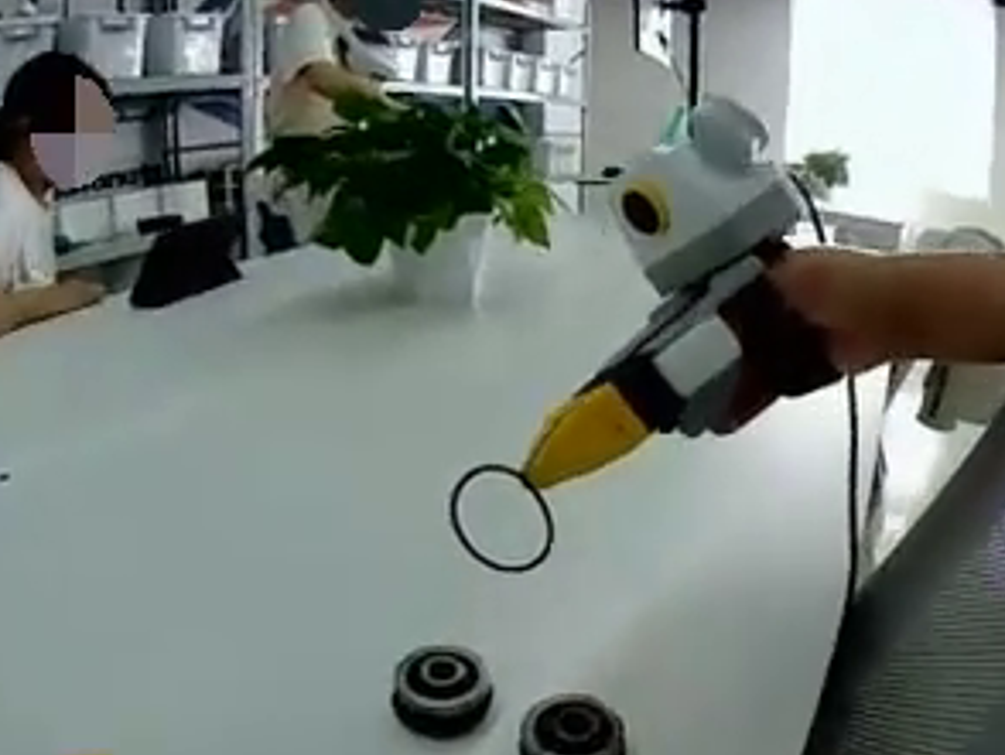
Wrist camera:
### Ignore everything else; how wide is the small wheel near (439, 688) in mm?
41 mm.

### Compute the norm of the vector from the small wheel near (439, 688) to the potted plant near (418, 179). Use mm.
756 mm.

### What's the z-distance of the potted plant near (418, 179) from the camera in mm?
888 mm.

